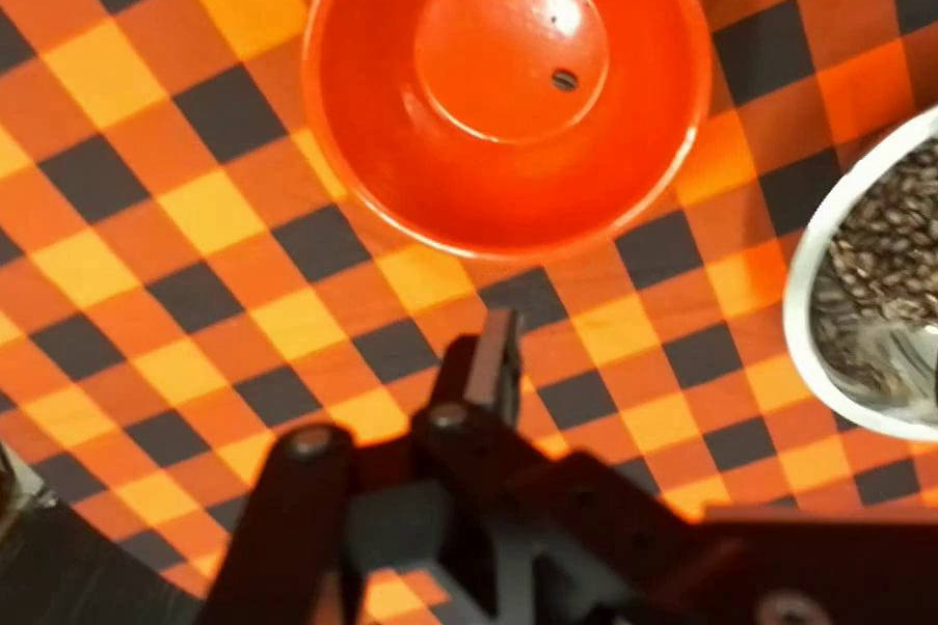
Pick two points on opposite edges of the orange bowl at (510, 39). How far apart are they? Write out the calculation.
True span ≈ 15.3 cm
Edges: (303, 68), (709, 68)
Span in pixels = 709 - 303 = 406 px
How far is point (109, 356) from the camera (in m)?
0.438
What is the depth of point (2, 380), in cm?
44.4
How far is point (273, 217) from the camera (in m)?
0.392
